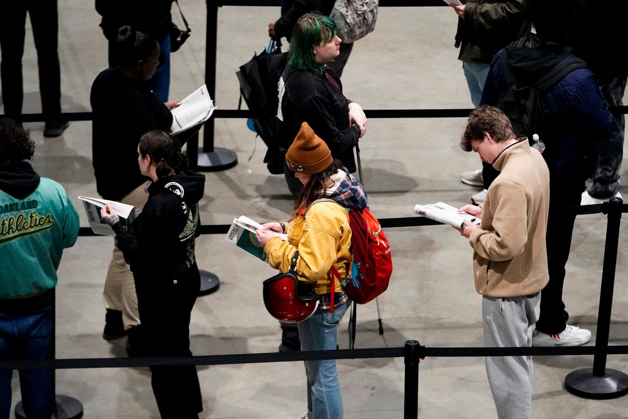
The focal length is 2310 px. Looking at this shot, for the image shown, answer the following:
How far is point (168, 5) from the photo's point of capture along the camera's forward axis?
14.8m

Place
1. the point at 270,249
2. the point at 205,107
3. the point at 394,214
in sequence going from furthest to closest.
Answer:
the point at 394,214, the point at 205,107, the point at 270,249

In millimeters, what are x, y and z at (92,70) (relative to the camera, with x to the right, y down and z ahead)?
(-1842, -1159, 19221)

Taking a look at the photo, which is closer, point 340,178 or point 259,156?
point 340,178

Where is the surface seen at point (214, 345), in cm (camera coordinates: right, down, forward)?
(-53, 73, 1244)

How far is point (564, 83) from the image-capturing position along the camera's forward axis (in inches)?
441

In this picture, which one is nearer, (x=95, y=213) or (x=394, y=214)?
(x=95, y=213)

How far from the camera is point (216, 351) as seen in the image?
12330 millimetres

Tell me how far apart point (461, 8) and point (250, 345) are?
2.87 meters

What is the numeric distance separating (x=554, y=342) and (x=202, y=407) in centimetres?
223

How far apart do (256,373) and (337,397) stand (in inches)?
71.6

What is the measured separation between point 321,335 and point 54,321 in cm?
140

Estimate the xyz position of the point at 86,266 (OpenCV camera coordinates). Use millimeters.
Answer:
(-1370, 340, 13934)

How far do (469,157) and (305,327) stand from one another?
6.81 m

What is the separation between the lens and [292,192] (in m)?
13.0

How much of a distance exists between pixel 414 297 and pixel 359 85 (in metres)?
5.51

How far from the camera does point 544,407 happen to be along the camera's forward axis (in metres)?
11.5

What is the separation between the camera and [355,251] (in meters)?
9.80

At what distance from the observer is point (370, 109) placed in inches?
706

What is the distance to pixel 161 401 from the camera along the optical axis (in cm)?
1057

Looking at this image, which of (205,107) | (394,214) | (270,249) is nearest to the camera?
(270,249)

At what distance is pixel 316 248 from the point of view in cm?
941

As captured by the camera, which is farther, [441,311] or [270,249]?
[441,311]
